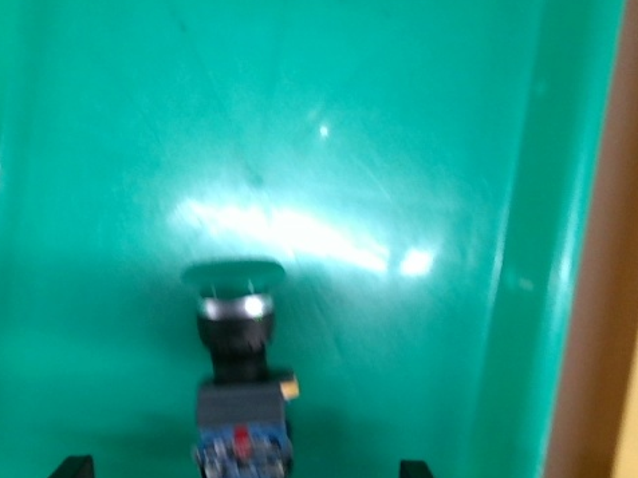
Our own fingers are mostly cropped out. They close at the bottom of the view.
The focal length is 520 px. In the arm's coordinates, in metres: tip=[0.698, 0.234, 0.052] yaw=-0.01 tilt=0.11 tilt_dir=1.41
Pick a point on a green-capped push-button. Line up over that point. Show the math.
Green-capped push-button: at (240, 391)
Going straight down, the gripper lands at: (255, 445)
Gap right in the image ≈ -0.005 m
Gap up in the image ≈ 0.020 m
Image right, in the arm's axes = (cos(yaw), sin(yaw)) = (cos(-0.01), sin(-0.01)) = (1.000, -0.010)
Image up, in the arm's axes = (-sin(yaw), cos(yaw)) = (0.010, 1.000)
Move = gap right · image right + gap up · image up = -0.005 · (1.000, -0.010) + 0.020 · (0.010, 1.000) = (-0.005, 0.020) m
New position = tip + move = (0.698, 0.234) + (-0.005, 0.020) = (0.693, 0.254) m
Length of the move = √((-0.005)² + 0.020²) = 0.021 m
Lined up already (within 0.02 m)? 0.021 ≥ 0.02, so no
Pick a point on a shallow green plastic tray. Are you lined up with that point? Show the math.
Shallow green plastic tray: at (499, 229)
Going straight down, the gripper lands at: (255, 445)
Gap right in the image ≈ 0.102 m
Gap up in the image ≈ 0.081 m
Image right, in the arm's axes = (cos(yaw), sin(yaw)) = (cos(-0.01), sin(-0.01)) = (1.000, -0.010)
Image up, in the arm's axes = (-sin(yaw), cos(yaw)) = (0.010, 1.000)
Move = gap right · image right + gap up · image up = 0.102 · (1.000, -0.010) + 0.081 · (0.010, 1.000) = (0.103, 0.080) m
New position = tip + move = (0.698, 0.234) + (0.103, 0.080) = (0.801, 0.314) m
Length of the move = √(0.103² + 0.080²) = 0.130 m
Lined up (within 0.02 m)? 0.130 ≥ 0.02, so no
